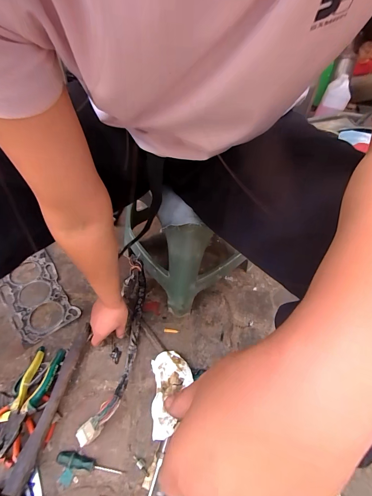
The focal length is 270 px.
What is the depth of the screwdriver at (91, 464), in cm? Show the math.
Edge pixels: (56, 458), (123, 471)
Real span parallel to the image plane: about 12.2 cm
Span in pixels = sqrt((123 - 56)^2 + (471 - 458)^2) = 68 px
Distance from the camera = focal length * real span / span in pixels = 270 * 12.2 / 68 = 48.4 cm
